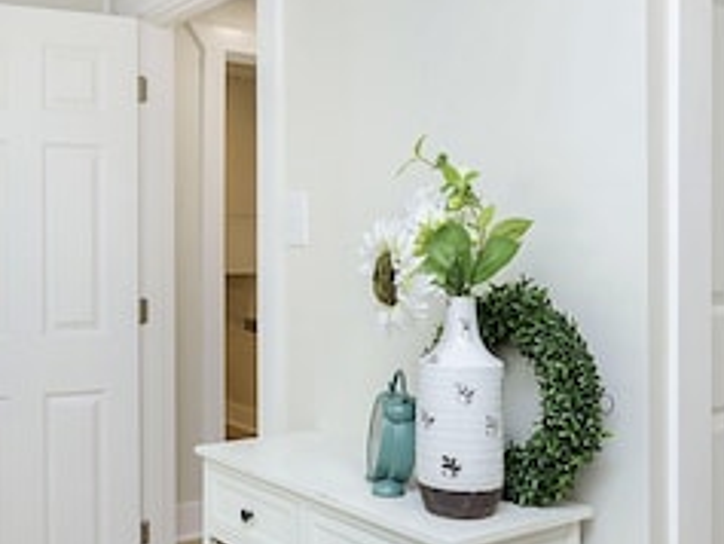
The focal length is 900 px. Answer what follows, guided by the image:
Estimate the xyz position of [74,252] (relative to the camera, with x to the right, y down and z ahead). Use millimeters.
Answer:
(-1040, -72, 3140)

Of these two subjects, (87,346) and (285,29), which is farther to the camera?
(87,346)

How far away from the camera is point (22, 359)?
120 inches

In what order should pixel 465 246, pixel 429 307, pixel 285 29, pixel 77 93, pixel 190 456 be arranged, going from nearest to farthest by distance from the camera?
1. pixel 465 246
2. pixel 429 307
3. pixel 285 29
4. pixel 77 93
5. pixel 190 456

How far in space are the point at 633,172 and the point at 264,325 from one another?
123cm

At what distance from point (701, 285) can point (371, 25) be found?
99 cm

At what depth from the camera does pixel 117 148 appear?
10.5ft

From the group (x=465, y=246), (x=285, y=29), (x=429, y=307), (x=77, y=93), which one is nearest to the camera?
(x=465, y=246)

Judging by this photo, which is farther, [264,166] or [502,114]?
[264,166]

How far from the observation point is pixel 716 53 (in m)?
1.99

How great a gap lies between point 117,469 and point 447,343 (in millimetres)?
1943

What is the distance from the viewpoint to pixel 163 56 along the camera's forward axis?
3378 millimetres

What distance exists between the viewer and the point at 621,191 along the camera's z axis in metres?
1.72

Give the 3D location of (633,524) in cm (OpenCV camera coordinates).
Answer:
(48, 45, 175)

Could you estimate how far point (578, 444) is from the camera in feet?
5.48

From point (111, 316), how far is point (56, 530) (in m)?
0.77

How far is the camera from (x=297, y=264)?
2.51m

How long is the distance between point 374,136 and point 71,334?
1508 mm

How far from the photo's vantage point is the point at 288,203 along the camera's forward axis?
8.26 ft

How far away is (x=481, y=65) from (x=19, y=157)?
1788 mm

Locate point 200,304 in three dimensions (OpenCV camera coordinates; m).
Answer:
(-0.70, 0.13, 3.79)

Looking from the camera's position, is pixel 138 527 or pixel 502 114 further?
pixel 138 527

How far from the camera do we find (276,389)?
2579 millimetres
